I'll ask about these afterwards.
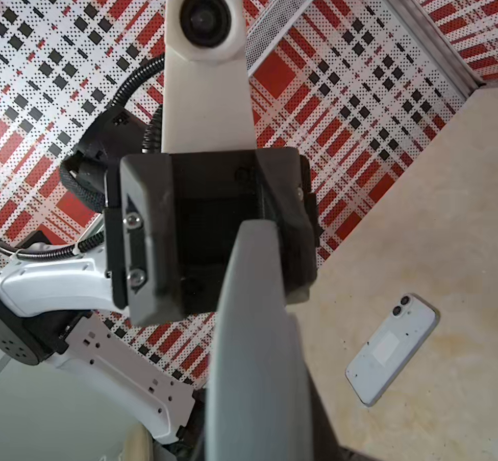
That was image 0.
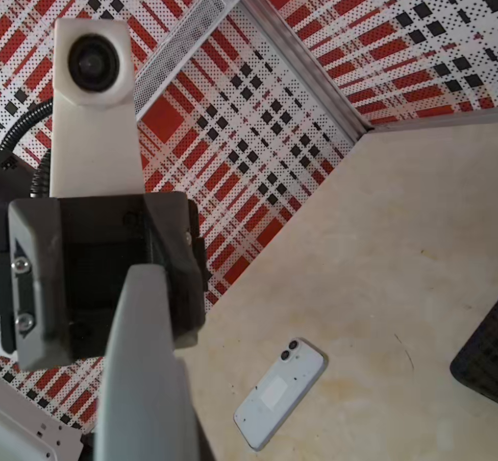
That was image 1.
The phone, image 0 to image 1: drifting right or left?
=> left
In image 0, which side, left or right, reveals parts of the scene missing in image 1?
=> left
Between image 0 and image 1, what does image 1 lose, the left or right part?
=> left
